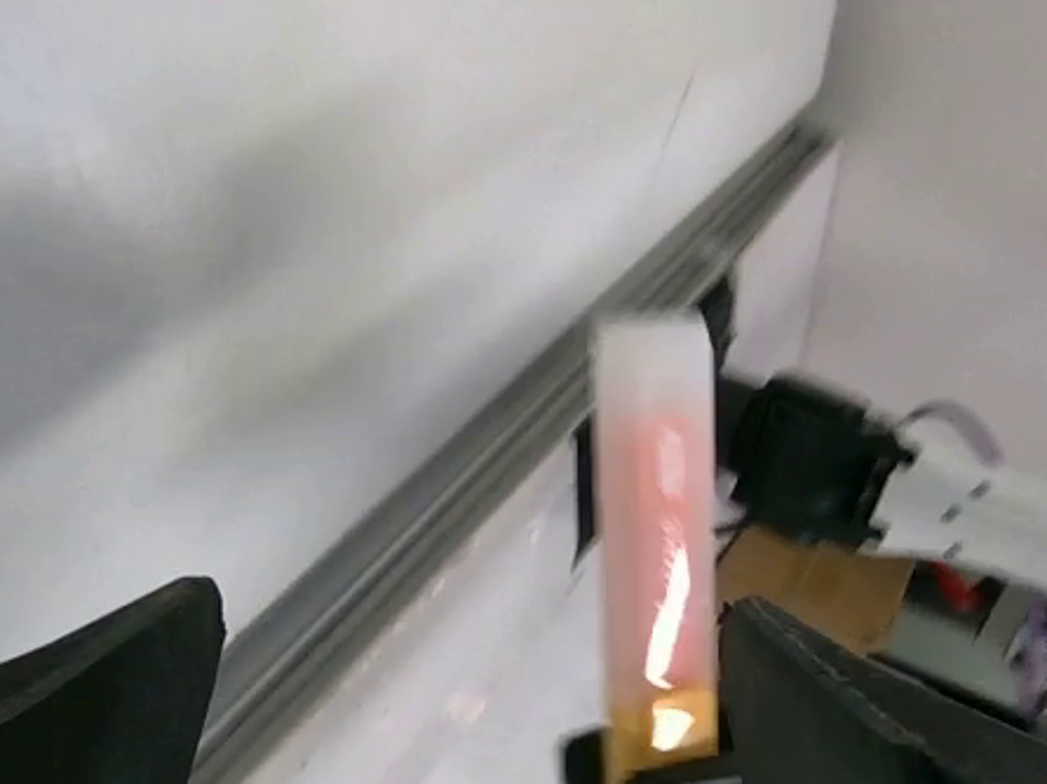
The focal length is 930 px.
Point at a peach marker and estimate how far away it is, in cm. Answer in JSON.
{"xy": [656, 548], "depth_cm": 19.3}
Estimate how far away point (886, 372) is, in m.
0.812
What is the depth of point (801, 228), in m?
0.710
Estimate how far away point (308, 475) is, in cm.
33.6
